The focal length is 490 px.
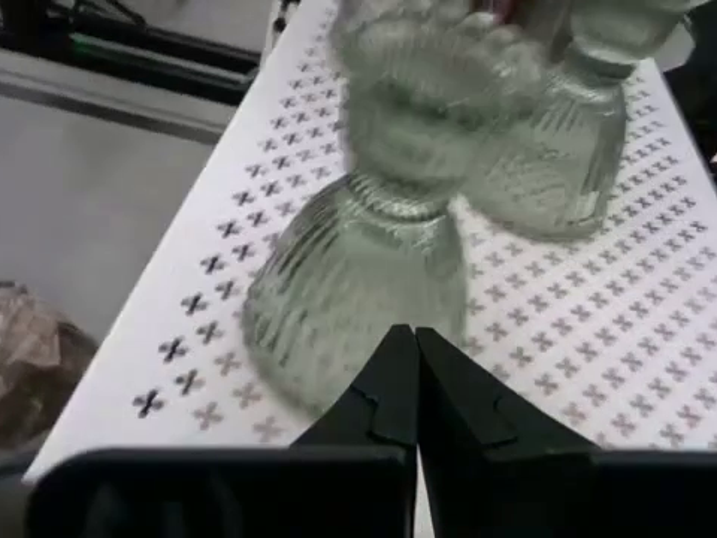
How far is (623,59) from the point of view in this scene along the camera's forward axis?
17.0 cm

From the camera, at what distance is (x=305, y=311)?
0.126 meters

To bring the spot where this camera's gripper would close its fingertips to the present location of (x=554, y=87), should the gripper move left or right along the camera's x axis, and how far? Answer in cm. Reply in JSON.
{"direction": "right", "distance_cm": 6.4}

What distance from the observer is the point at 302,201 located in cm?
18.1

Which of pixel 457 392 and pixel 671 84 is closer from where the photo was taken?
pixel 457 392

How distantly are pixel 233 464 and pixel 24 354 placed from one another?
0.580 metres

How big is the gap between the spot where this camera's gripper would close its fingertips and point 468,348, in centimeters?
5.0

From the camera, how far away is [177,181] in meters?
1.545

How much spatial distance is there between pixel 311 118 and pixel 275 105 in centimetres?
1.7

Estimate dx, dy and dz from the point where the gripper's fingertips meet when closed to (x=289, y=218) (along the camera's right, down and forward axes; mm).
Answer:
(-38, -36, 66)

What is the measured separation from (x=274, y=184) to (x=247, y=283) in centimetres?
4.7

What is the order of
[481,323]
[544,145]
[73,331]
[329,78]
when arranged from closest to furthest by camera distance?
[481,323] → [544,145] → [329,78] → [73,331]

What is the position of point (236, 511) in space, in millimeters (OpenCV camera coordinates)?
(-9, 17, 35)

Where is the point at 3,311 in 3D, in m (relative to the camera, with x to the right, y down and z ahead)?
(-0.367, 0.044, 0.508)

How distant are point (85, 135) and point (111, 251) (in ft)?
1.715

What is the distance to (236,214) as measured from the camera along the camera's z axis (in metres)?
0.172

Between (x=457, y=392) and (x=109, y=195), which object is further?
(x=109, y=195)

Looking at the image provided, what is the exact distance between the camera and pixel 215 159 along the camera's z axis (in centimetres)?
18.7

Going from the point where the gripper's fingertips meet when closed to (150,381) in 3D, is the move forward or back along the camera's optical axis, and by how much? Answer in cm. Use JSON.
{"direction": "forward", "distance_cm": 2.1}

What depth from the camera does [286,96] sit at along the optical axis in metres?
0.220

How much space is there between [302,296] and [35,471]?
7.3cm

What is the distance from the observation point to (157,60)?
468mm

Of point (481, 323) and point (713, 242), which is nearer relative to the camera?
point (481, 323)

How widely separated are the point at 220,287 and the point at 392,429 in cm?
10.2

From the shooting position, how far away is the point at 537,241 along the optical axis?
7.48 inches

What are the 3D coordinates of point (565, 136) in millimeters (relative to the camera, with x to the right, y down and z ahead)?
(83, -53, 192)

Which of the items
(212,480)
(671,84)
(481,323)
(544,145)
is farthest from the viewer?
(671,84)
